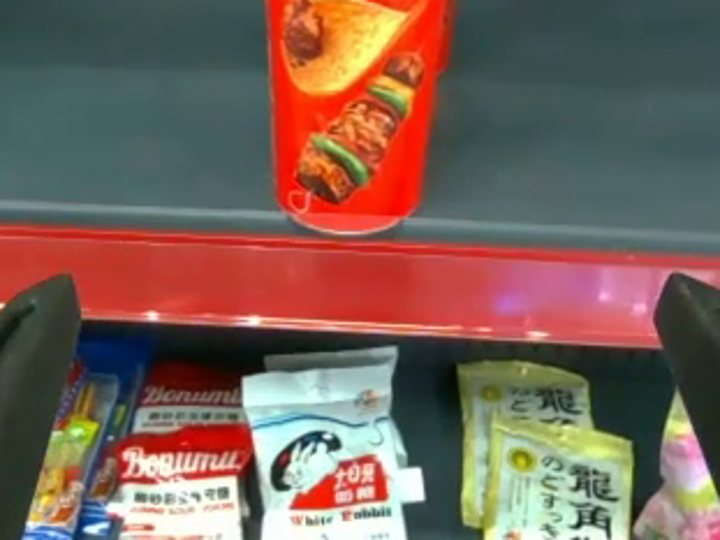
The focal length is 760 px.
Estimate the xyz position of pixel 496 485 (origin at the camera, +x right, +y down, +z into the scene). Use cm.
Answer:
(12.2, 19.5, 67.9)

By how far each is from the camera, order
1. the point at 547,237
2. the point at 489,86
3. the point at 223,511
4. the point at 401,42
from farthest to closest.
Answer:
the point at 223,511 > the point at 489,86 > the point at 547,237 > the point at 401,42

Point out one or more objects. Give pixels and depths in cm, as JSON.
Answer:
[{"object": "red can", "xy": [366, 49], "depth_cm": 26.8}]

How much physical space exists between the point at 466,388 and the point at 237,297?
0.49 m

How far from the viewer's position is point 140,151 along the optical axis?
0.37 meters

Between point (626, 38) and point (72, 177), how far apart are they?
34.1cm

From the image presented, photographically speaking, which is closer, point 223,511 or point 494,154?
point 494,154

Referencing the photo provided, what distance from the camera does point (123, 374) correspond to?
757 millimetres

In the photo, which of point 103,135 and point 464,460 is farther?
point 464,460

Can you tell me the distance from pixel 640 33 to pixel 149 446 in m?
0.51

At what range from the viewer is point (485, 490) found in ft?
2.26

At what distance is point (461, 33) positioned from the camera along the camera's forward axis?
0.48m

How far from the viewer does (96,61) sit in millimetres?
445

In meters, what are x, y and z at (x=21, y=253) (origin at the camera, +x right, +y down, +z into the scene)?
(-0.147, -0.007, 0.323)

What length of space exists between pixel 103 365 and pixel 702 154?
0.58m

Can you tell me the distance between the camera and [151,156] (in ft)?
1.20

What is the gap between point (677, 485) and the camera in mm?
618

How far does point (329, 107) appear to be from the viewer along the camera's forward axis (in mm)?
284
